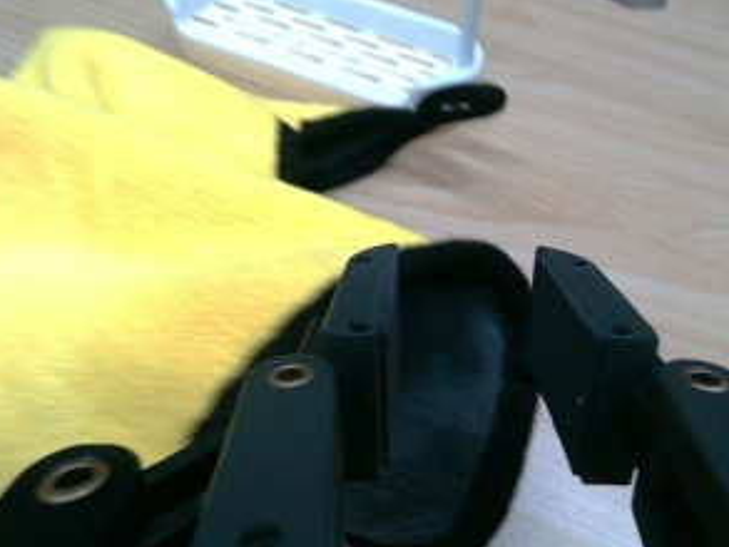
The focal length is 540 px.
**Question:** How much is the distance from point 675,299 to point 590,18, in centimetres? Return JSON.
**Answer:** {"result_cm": 22.9}

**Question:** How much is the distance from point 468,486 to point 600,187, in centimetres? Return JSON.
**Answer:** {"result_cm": 16.9}

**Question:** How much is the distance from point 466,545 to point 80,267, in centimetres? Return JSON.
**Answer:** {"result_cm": 12.7}

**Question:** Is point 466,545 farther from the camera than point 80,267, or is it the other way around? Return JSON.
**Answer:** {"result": "point 80,267"}

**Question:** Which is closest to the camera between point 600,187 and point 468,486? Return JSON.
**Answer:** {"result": "point 468,486"}

